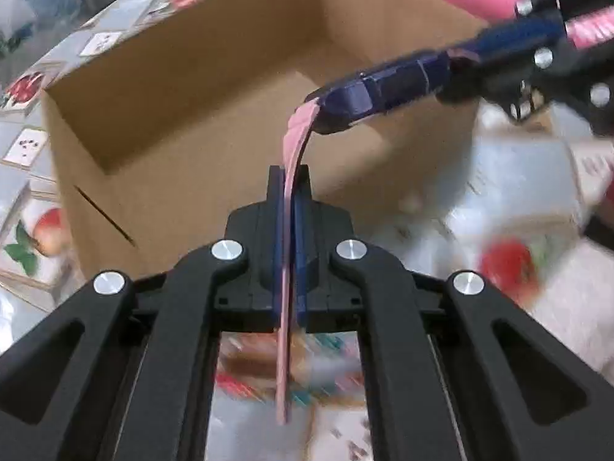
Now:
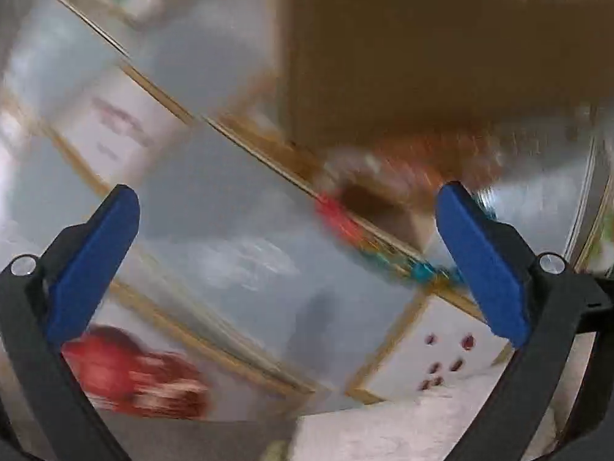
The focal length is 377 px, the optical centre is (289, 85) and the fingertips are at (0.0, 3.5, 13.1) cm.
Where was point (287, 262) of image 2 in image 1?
[216, 421]
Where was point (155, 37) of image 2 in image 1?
[63, 292]
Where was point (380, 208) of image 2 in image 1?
[257, 366]
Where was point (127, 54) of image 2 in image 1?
[51, 310]
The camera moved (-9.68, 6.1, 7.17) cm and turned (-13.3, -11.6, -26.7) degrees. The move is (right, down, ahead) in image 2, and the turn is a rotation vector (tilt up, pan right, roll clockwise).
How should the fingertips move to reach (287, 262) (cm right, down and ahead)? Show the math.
In image 1: (216, 421)
Lens distortion: too large to triangulate
Depth ≈ 16.6 cm
Right of the camera ≈ -0.1 cm
Down from the camera ≈ 8.5 cm
From the fingertips = (right, down, depth) - fingertips = (-0.1, 8.5, 16.6) - (0.0, 3.5, 13.1) = (-0.1, 5.0, 3.5) cm
Would closing now pinch that exact spot? no
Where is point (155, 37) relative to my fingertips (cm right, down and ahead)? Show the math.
In image 1: (63, 292)
Lens distortion: too large to triangulate
Depth ≈ 25.0 cm
Right of the camera ≈ -9.3 cm
Down from the camera ≈ -3.3 cm
From the fingertips = (right, down, depth) - fingertips = (-9.3, -3.3, 25.0) - (0.0, 3.5, 13.1) = (-9.3, -6.8, 11.9) cm
Would closing now pinch that exact spot? no
